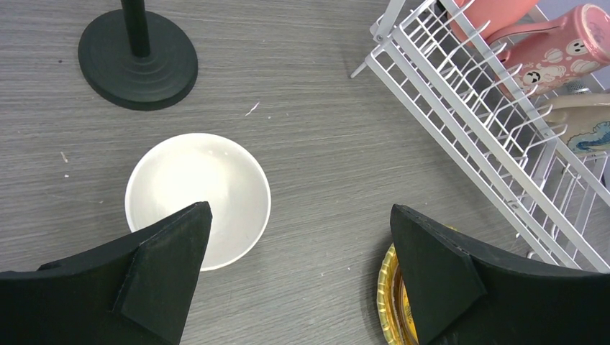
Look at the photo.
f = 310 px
- the patterned mug located at x=564, y=50 depth along approach from fingertips (meters): 0.286
- the white bowl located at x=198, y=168 depth along approach from fingertips (meters): 0.115
- the white bowl side relative to gripper (left/right): left
